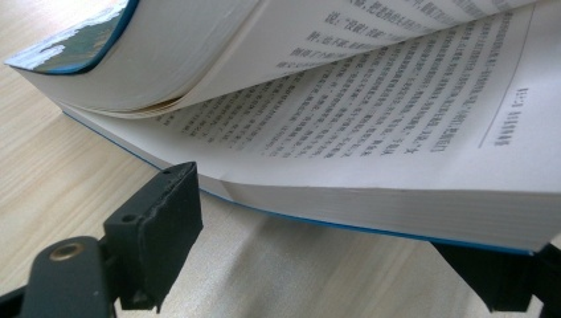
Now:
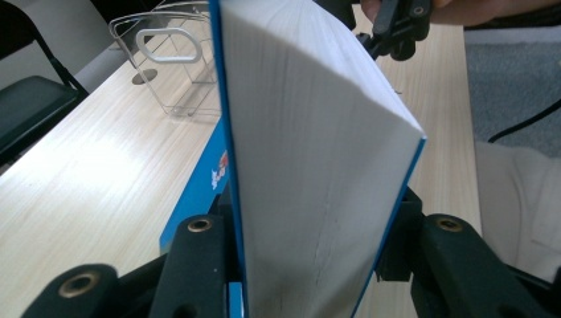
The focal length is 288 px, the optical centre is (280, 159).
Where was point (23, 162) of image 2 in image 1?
out of view
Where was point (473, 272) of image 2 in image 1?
on the gripper
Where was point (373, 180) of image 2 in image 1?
moved
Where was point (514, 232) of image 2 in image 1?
out of view
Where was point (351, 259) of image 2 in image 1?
moved
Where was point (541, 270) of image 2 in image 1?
out of view
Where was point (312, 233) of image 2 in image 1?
moved
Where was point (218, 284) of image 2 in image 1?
on the gripper
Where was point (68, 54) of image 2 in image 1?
out of view
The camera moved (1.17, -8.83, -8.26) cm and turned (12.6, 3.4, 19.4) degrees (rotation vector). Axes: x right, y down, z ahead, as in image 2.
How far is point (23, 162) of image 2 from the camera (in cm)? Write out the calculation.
Match in image 1: out of view, so can't triangulate
Estimated depth: about 42.3 cm
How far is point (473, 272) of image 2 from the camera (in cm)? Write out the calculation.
Match in image 1: it moves with the camera, so can't triangulate
Estimated depth: about 5.5 cm
